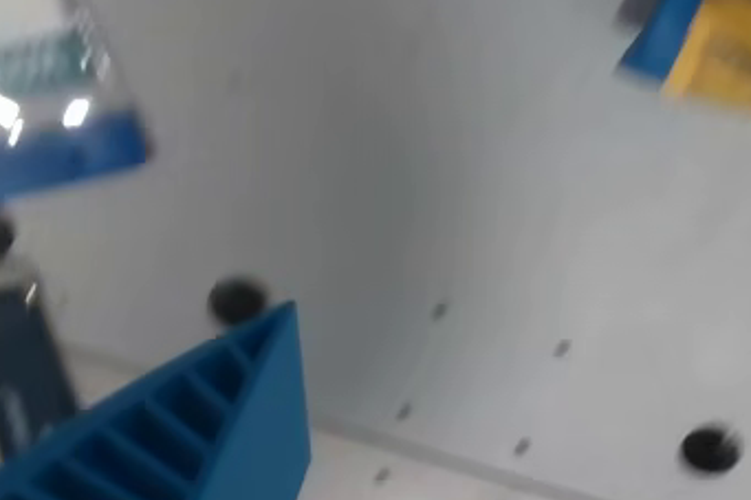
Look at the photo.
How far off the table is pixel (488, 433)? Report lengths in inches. 0.0 inches
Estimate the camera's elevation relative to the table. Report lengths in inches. 12.8 inches
